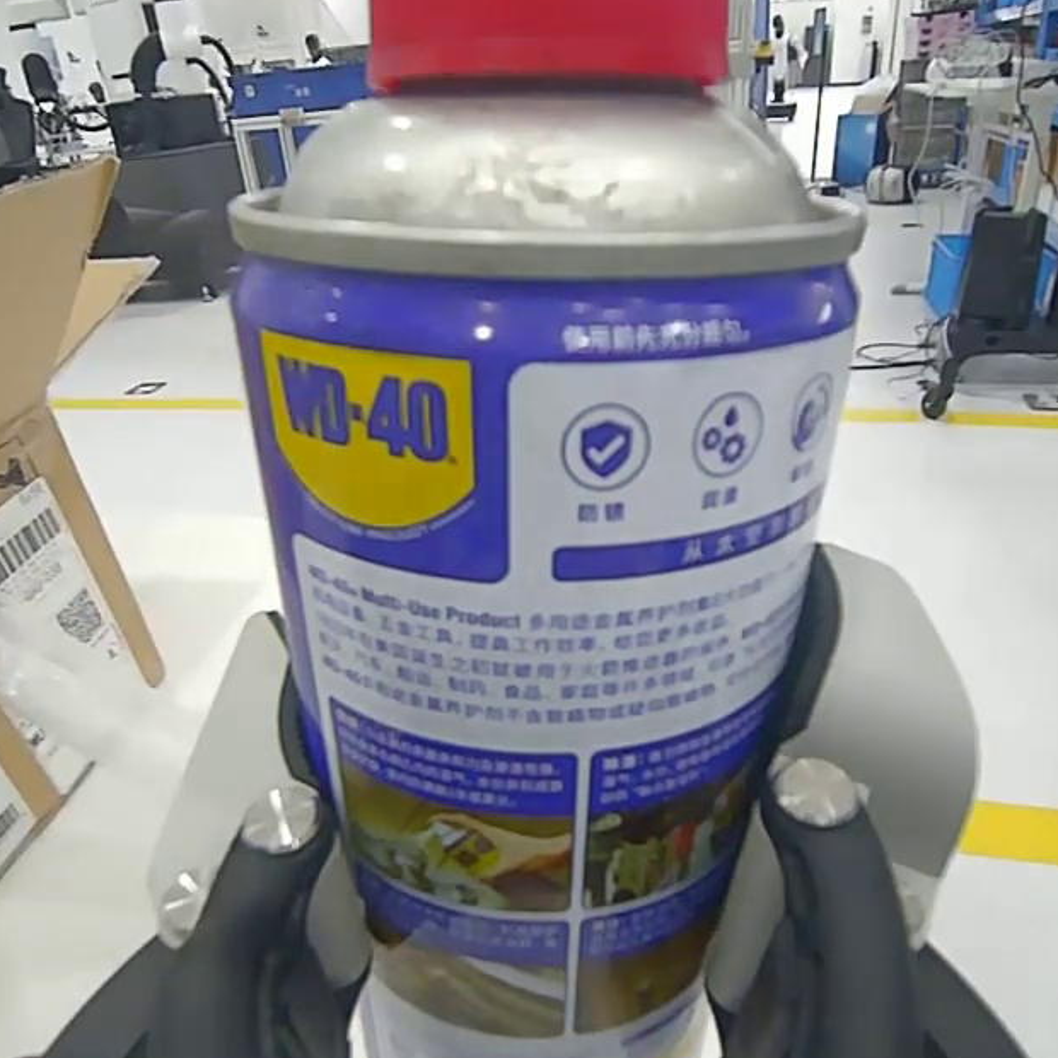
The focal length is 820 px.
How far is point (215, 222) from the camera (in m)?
4.301
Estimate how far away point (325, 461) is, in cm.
7.2
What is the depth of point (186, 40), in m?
4.480
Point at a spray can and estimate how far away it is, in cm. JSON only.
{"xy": [540, 463], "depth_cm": 6.6}
